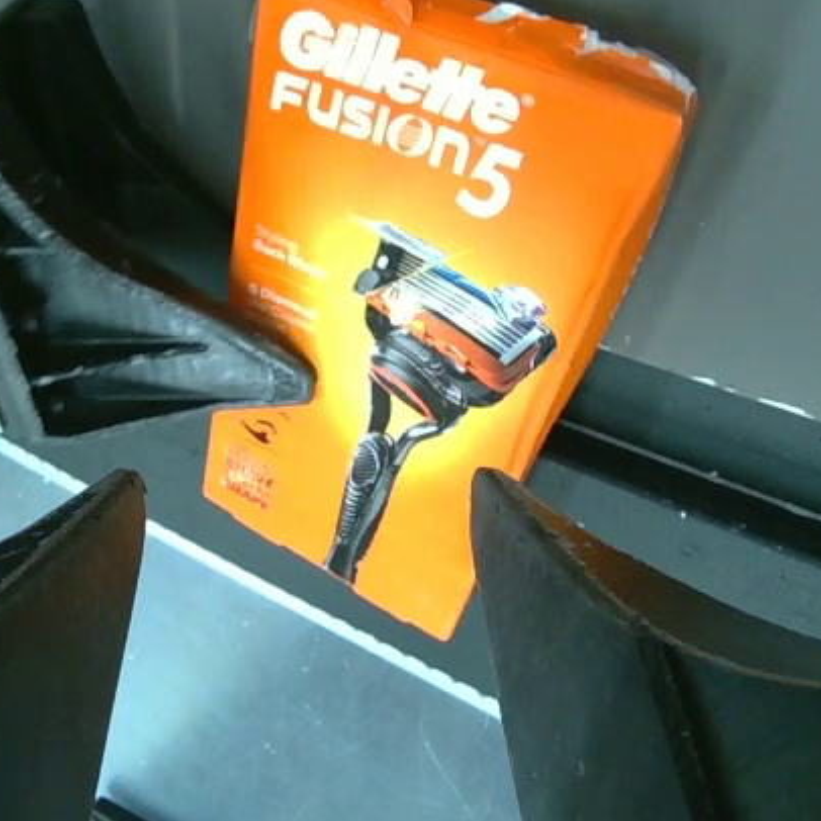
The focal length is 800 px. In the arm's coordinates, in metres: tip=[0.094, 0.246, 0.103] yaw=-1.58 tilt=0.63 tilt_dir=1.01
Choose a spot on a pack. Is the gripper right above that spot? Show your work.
Pack: pixel (458, 267)
Where the gripper would land: (454, 332)
Gap right in the image ≈ -0.001 m
Gap up in the image ≈ 0.017 m
Image right, in the arm's axes = (cos(yaw), sin(yaw)) = (cos(-1.58), sin(-1.58)) = (-0.009, -1.000)
Image up, in the arm's axes = (-sin(yaw), cos(yaw)) = (1.000, -0.009)
Move = gap right × image right + gap up × image up = -0.001 × (-0.009, -1.000) + 0.017 × (1.000, -0.009) = (0.017, 0.001) m
Target = tip + move = (0.094, 0.246) + (0.017, 0.001) = (0.111, 0.247) m
Distance to move = √(0.017² + 0.001²) = 0.017 m
Lined up (within 0.02 m)? 0.017 < 0.02, so yes
